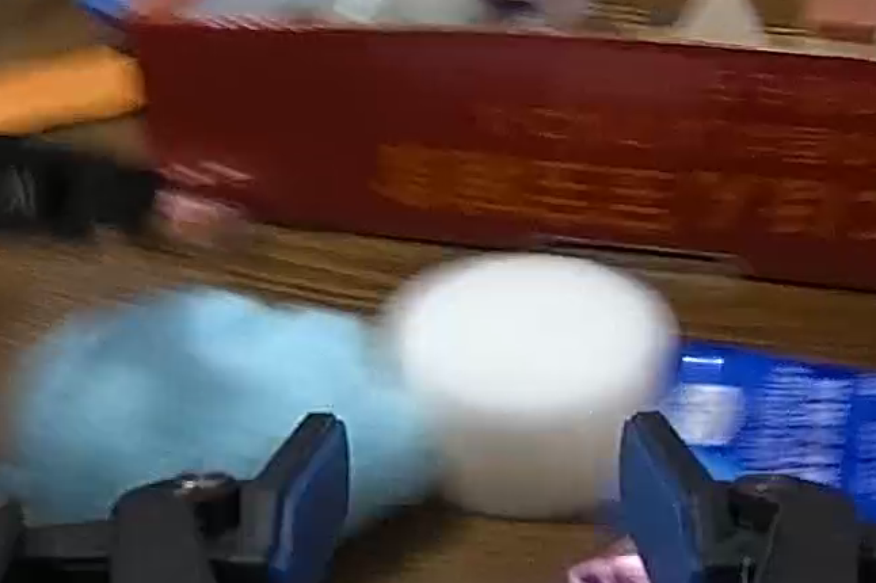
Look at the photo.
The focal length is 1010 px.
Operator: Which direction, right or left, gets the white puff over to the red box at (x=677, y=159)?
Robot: right
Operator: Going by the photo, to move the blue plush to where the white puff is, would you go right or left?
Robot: right
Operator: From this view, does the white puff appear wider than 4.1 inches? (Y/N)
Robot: N
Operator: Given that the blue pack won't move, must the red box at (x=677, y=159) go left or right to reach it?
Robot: right
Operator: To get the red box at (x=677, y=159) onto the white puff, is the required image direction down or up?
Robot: down
